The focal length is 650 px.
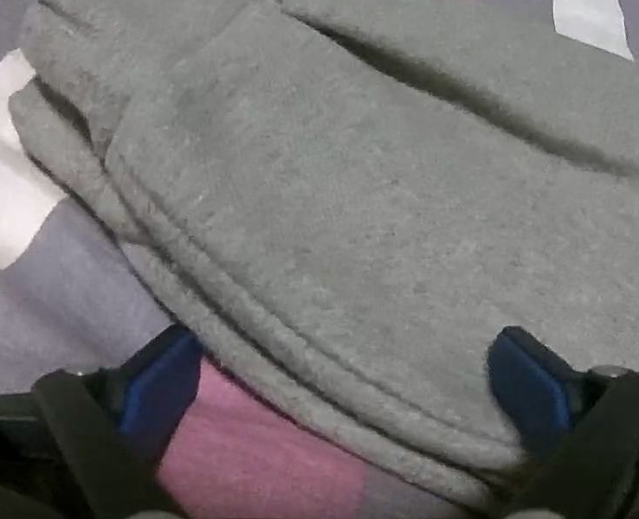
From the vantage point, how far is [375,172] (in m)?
0.160

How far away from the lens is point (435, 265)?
15.0 centimetres

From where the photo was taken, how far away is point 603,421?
8.3cm

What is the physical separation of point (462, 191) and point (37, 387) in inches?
4.67

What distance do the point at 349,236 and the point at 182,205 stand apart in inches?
1.52

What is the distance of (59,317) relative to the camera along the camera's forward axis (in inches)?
5.28

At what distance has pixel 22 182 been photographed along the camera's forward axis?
0.157 metres

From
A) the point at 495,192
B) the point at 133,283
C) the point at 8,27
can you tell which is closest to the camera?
the point at 133,283

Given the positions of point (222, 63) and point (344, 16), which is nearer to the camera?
point (222, 63)

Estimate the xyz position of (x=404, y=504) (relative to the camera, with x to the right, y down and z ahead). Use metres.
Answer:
(0.017, 0.050, 0.122)

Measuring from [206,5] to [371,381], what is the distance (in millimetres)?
118

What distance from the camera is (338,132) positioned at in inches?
6.42

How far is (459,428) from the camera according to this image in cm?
12.4

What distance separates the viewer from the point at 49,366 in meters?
0.125

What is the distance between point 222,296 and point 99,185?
0.147 feet

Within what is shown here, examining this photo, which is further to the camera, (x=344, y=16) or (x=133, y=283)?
(x=344, y=16)

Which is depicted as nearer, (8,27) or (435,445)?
(435,445)

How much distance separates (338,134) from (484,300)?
5.6 cm

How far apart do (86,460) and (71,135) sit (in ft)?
0.347

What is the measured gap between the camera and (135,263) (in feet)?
0.480

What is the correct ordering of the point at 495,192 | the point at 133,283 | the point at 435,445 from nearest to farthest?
the point at 435,445
the point at 133,283
the point at 495,192

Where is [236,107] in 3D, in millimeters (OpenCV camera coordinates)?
(-20, -37, 153)

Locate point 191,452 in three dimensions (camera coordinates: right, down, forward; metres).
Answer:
(-0.025, 0.039, 0.121)
